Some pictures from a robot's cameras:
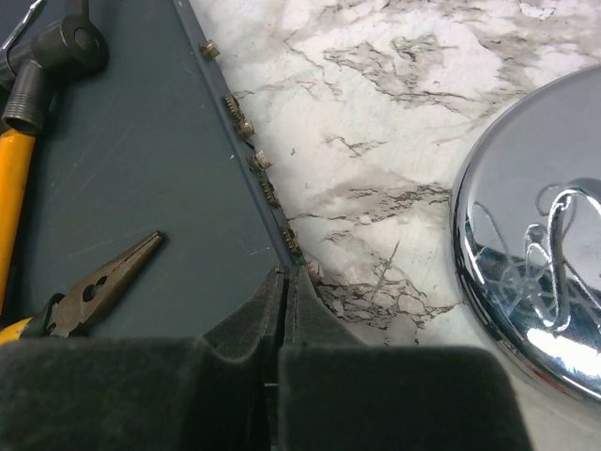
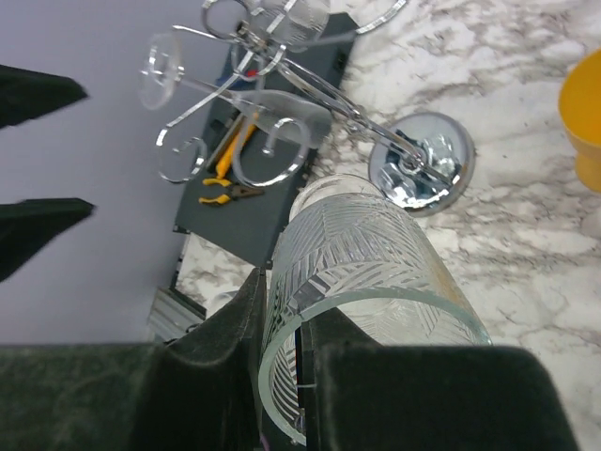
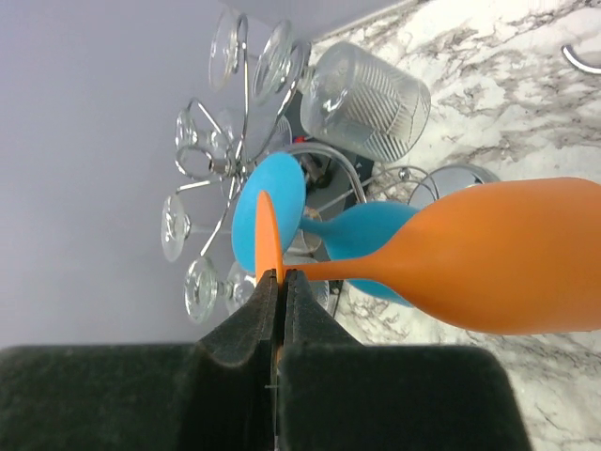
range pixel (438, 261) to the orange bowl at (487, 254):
2.0cm
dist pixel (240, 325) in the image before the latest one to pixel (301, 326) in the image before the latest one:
1.5cm
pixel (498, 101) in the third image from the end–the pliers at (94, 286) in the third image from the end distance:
21.6cm
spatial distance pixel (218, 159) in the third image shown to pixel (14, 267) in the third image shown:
61.0cm
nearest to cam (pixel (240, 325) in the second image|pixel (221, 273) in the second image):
pixel (240, 325) in the second image
